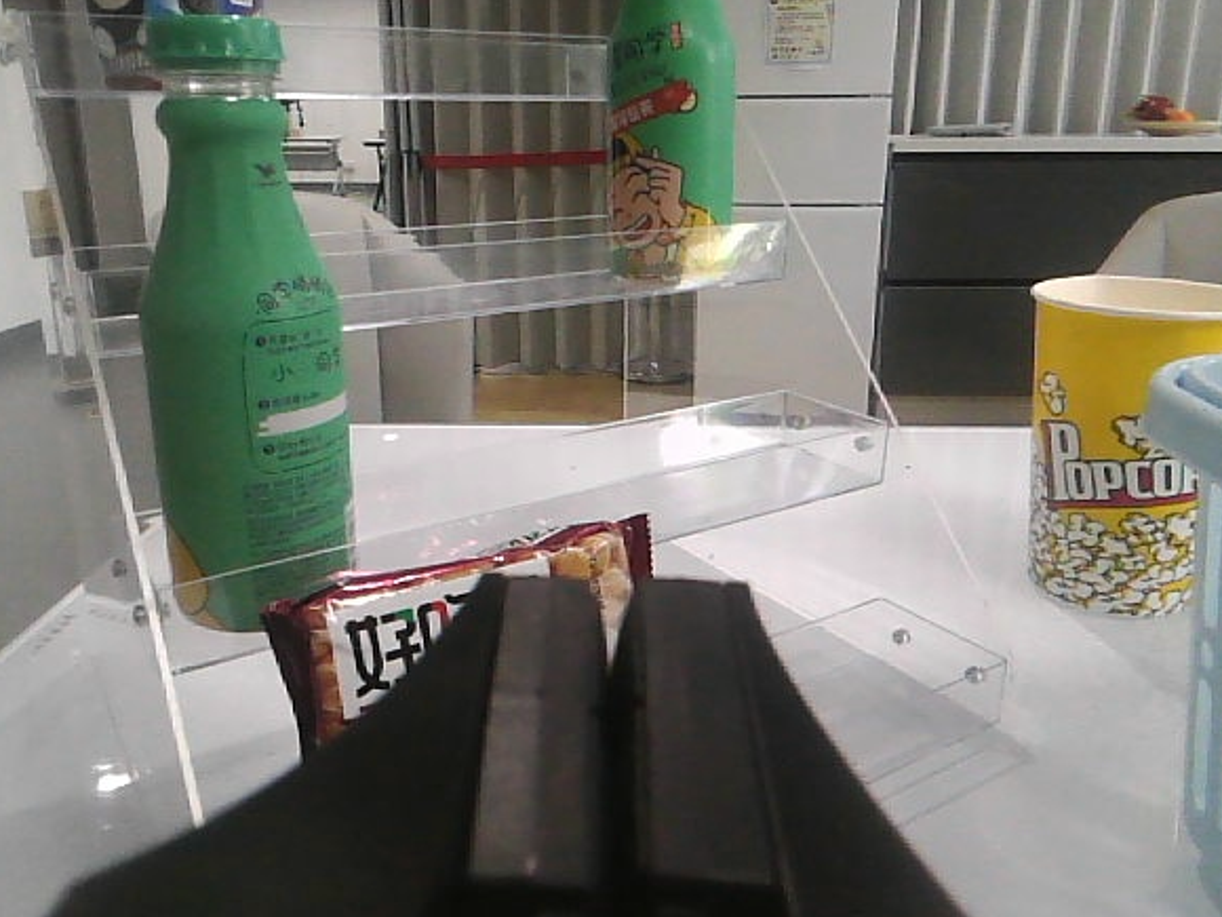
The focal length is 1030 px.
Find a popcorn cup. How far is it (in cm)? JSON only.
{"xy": [1119, 443], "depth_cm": 55.7}
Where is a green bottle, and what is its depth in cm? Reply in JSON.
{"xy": [251, 338], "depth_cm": 33.8}
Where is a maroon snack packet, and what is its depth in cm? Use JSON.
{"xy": [399, 620], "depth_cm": 33.8}
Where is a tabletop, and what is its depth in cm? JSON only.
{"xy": [1035, 759], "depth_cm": 46.3}
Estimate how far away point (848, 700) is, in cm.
50.9
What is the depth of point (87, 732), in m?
0.488
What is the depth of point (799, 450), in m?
0.486
